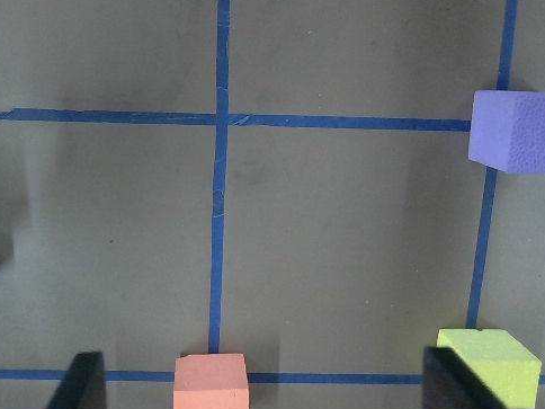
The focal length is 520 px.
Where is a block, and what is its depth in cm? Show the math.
Position in the image: (211, 381)
Opposite edges: (173, 398), (248, 398)
Span in pixels = 248 - 173 = 75 px
Real span ≈ 6.1 cm
Distance from the camera = focal length · real span / span in pixels = 520 · 6.1 / 75 = 42.3 cm
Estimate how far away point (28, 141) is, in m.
0.442
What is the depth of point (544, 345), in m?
0.488
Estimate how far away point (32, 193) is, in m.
0.450
